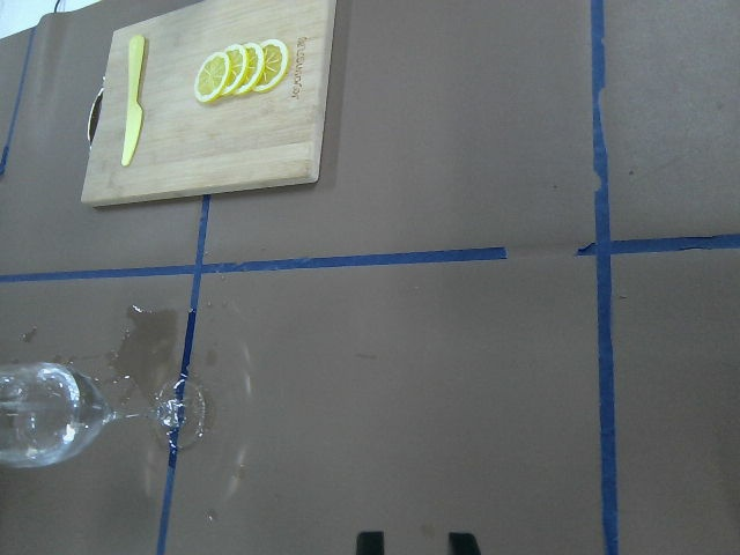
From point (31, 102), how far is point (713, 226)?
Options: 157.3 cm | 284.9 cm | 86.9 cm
86.9 cm

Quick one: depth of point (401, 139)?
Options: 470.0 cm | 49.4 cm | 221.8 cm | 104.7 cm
49.4 cm

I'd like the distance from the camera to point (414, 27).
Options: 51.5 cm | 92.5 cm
51.5 cm

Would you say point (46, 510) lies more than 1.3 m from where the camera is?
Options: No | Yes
No

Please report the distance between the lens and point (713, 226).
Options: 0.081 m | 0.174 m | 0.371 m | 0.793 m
0.371 m

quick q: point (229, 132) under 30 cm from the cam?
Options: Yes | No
No

